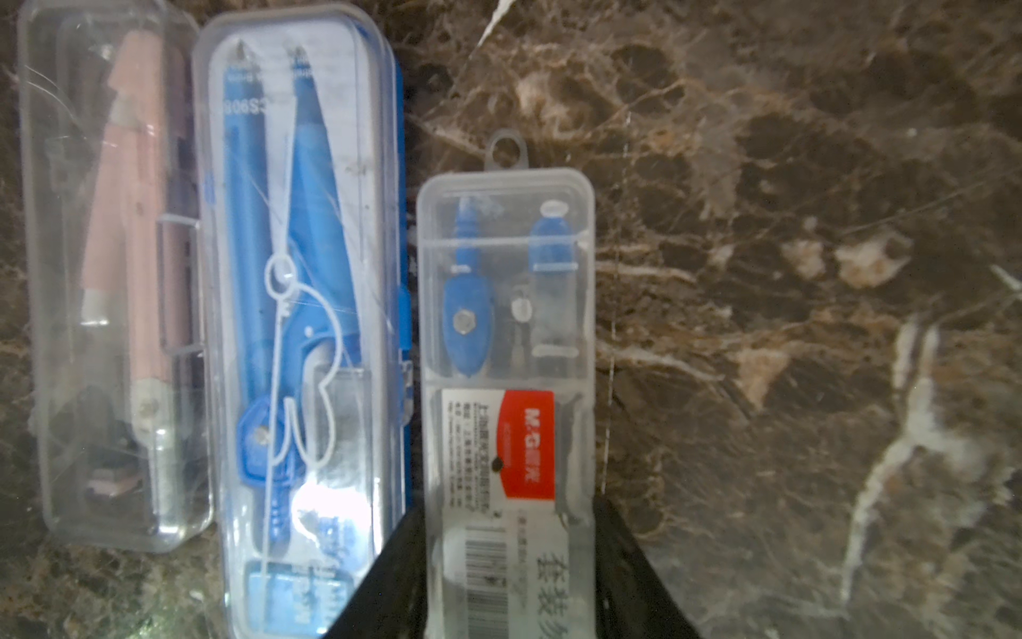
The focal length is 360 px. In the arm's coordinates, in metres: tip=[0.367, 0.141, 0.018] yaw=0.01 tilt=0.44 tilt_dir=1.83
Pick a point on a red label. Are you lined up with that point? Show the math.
Red label: at (527, 451)
Spot straight below the gripper: (511, 521)
Error right in the picture: about 0.004 m
Error up in the picture: about 0.022 m
Picture right, in the arm's axes = (cos(yaw), sin(yaw)) = (cos(0.01), sin(0.01)) = (1.000, 0.010)
Picture up, in the arm's axes = (-sin(yaw), cos(yaw)) = (-0.010, 1.000)
Move = error right * picture right + error up * picture up = 0.004 * (1.000, 0.010) + 0.022 * (-0.010, 1.000) = (0.004, 0.022) m
New position = tip + move = (0.367, 0.141) + (0.004, 0.022) = (0.371, 0.163) m
Length of the move = sqrt(0.004^2 + 0.022^2) = 0.022 m
Lined up (within 0.02 m)? 0.022 >= 0.02, so no
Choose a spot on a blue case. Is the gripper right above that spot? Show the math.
Blue case: at (296, 72)
Spot straight below the gripper: (511, 521)
Error right in the picture: about -0.052 m
Error up in the picture: about 0.106 m
Picture right, in the arm's axes = (cos(yaw), sin(yaw)) = (cos(0.01), sin(0.01)) = (1.000, 0.010)
Picture up, in the arm's axes = (-sin(yaw), cos(yaw)) = (-0.010, 1.000)
Move = error right * picture right + error up * picture up = -0.052 * (1.000, 0.010) + 0.106 * (-0.010, 1.000) = (-0.053, 0.105) m
New position = tip + move = (0.367, 0.141) + (-0.053, 0.105) = (0.314, 0.246) m
Length of the move = sqrt((-0.053)^2 + 0.105^2) = 0.118 m
Lined up (within 0.02 m)? 0.118 >= 0.02, so no
